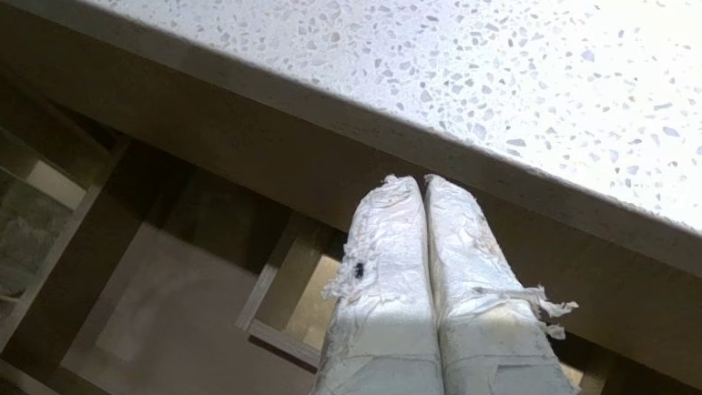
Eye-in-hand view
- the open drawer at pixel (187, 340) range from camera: 81.4 centimetres
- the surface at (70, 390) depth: 74.8 centimetres
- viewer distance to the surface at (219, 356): 80.0 centimetres
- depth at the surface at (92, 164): 87.8 centimetres
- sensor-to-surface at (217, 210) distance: 86.9 centimetres
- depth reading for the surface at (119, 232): 82.6 centimetres
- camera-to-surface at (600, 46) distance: 25.2 centimetres
